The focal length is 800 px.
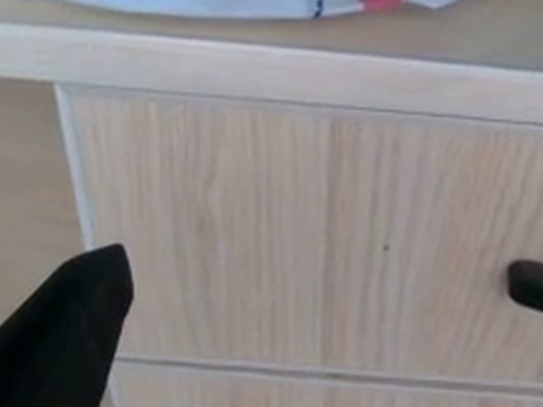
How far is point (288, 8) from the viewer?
249 mm

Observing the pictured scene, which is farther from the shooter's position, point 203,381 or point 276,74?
point 203,381

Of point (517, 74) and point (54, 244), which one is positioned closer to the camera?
point (517, 74)

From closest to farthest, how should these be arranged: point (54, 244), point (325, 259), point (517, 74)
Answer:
1. point (517, 74)
2. point (325, 259)
3. point (54, 244)

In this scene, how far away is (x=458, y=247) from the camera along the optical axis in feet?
1.008

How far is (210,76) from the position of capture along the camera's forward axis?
270 millimetres

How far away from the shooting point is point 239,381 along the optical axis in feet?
1.169

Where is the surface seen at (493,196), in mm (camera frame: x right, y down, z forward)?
(82, -2, 288)

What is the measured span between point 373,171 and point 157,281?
0.361 feet

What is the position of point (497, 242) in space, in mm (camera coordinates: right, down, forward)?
(89, 16, 302)

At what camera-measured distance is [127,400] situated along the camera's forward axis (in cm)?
36.6

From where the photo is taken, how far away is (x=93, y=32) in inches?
10.42

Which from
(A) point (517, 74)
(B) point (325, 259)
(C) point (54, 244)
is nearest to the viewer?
(A) point (517, 74)

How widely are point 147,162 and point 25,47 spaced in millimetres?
56

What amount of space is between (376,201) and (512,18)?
81mm

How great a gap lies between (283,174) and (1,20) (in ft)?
0.339

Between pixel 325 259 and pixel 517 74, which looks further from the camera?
pixel 325 259

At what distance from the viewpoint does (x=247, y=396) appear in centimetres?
35.9

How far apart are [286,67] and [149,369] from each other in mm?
161

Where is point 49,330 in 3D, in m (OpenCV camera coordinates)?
(-0.029, 0.017, 0.106)

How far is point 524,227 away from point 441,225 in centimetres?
3.2

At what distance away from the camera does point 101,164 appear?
0.304m

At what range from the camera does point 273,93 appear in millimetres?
271
